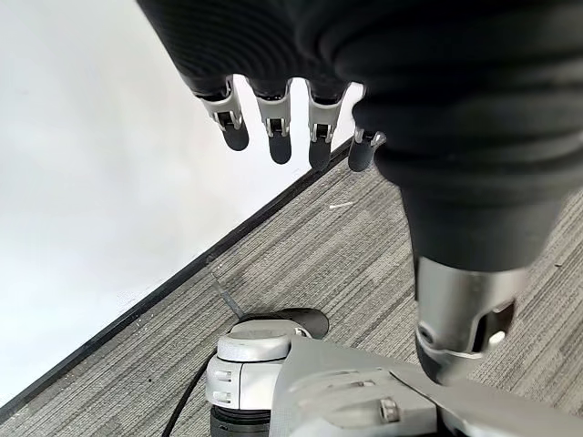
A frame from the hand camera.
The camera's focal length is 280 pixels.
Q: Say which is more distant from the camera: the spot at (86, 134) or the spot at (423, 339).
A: the spot at (86, 134)
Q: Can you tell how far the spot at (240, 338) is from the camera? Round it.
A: 11 inches
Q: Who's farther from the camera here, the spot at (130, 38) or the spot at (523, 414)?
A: the spot at (130, 38)
